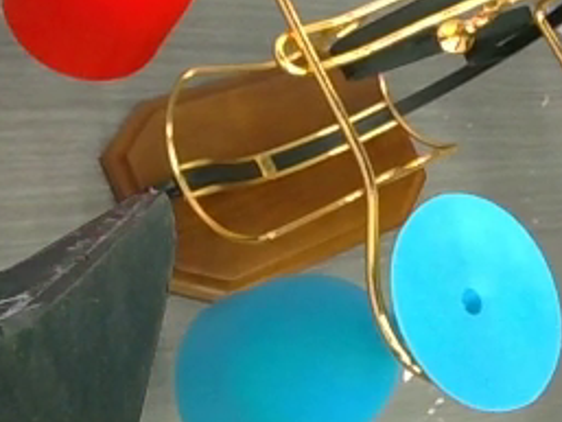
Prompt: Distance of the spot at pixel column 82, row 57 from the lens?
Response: Somewhere near 0.410m.

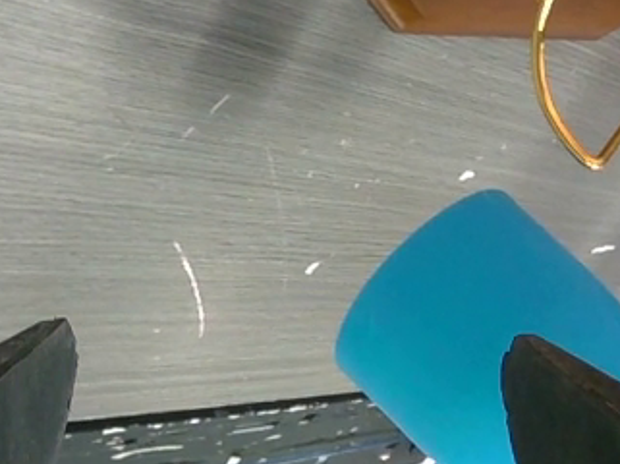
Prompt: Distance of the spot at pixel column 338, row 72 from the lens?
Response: Somewhere near 0.338m.

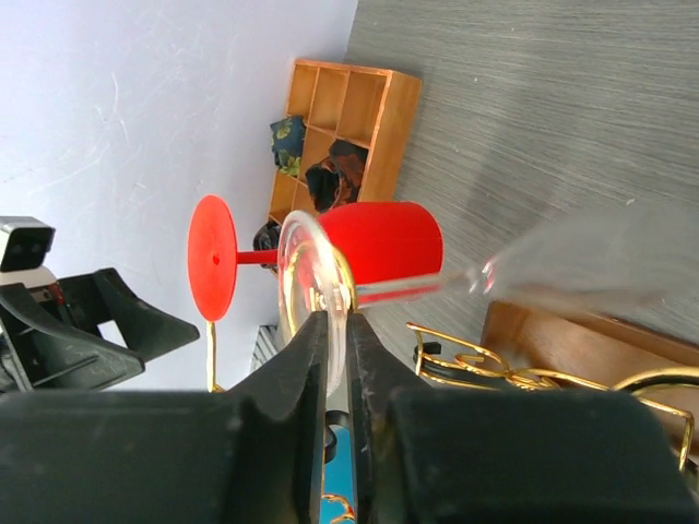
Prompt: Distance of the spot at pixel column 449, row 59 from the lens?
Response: Somewhere near 0.465m.

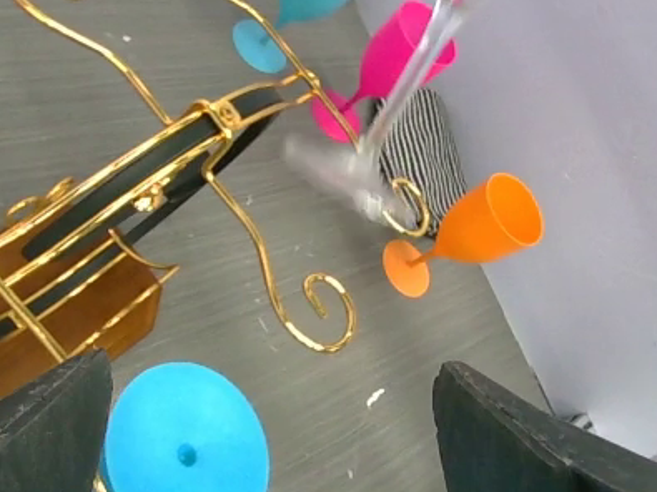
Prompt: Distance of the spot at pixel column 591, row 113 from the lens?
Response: Somewhere near 0.821m.

